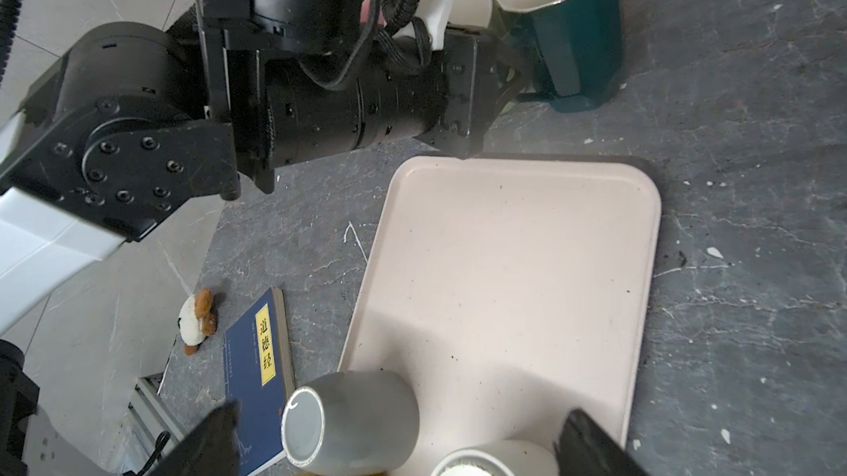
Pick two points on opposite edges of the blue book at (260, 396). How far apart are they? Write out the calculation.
Real size ≈ 18.5 cm
Edge pixels: (249, 308), (270, 465)
Size in pixels = √((270 − 249)² + (465 − 308)²) = 158 px
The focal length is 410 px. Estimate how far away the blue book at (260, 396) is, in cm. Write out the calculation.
Depth = focal length × real size / size in pixels = 410 × 18.5 / 158 = 48.0 cm
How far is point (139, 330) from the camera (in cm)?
73.2
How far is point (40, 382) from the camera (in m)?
0.64
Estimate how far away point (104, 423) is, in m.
0.70
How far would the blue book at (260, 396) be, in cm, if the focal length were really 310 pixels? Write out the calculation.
Depth = focal length × real size / size in pixels = 310 × 18.5 / 158 = 36.3 cm
